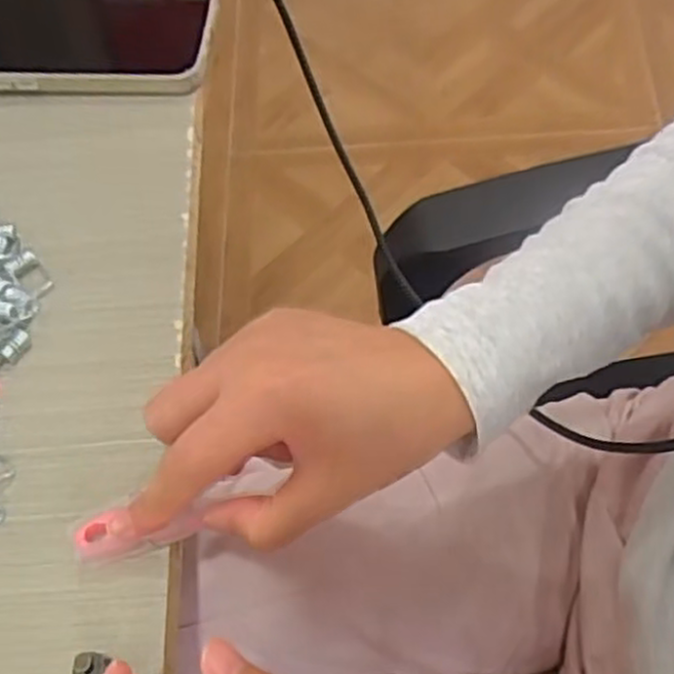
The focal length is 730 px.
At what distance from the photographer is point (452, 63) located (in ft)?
4.978

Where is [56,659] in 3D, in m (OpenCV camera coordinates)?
(-0.101, 0.116, 0.243)

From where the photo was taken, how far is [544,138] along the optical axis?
1403mm

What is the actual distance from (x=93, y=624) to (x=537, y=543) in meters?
0.238

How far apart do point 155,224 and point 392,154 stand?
1.112 metres

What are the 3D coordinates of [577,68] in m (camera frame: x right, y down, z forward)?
(0.451, -0.470, 1.503)

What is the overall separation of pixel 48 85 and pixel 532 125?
113.3 centimetres

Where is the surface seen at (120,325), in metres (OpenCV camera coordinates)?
(-0.094, -0.001, 0.329)

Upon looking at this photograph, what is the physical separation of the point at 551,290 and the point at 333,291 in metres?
0.994

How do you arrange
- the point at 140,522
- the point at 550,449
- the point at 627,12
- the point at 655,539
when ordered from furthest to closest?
the point at 627,12, the point at 550,449, the point at 655,539, the point at 140,522

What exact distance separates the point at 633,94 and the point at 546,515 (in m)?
1.255

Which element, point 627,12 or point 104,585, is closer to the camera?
point 104,585

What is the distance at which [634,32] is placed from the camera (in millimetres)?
1561

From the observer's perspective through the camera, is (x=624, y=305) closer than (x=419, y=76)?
Yes

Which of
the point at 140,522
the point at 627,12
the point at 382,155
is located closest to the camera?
the point at 140,522

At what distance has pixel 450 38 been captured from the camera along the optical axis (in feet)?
5.094

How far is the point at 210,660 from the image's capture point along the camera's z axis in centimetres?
19.1

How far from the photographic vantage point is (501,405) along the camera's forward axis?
270mm

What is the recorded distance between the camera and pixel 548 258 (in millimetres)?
292

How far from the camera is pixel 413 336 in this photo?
275 mm

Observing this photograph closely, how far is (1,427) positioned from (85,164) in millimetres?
148

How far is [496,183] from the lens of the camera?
20.27 inches
